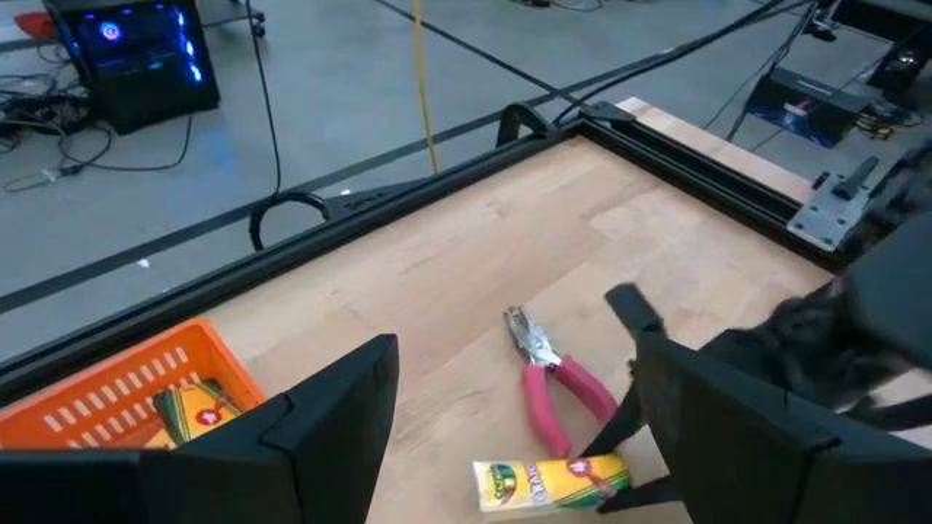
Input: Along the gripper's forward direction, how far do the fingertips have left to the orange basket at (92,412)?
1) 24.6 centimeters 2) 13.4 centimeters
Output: 2
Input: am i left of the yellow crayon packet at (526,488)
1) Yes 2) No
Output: 1
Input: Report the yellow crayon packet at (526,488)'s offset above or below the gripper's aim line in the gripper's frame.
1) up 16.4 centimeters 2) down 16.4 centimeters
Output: 2
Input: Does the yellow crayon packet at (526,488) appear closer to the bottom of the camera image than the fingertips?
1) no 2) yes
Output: 2
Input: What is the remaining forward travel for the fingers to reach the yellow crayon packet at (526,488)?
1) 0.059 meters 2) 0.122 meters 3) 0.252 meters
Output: 2
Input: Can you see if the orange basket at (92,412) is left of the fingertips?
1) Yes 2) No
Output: 1
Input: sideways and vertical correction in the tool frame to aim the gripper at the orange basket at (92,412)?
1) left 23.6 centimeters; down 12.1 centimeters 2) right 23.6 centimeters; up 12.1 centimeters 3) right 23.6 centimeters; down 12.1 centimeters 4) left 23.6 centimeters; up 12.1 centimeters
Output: 1
